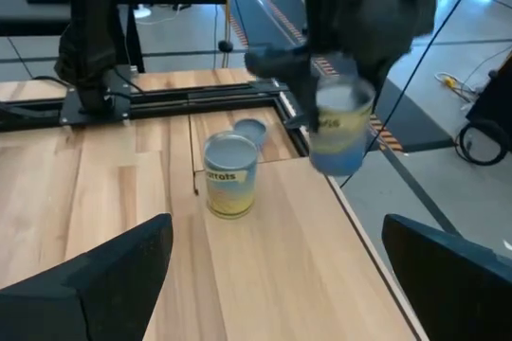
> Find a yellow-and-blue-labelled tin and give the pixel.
<341, 125>
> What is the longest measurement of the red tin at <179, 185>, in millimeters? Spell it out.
Can't see any red tin
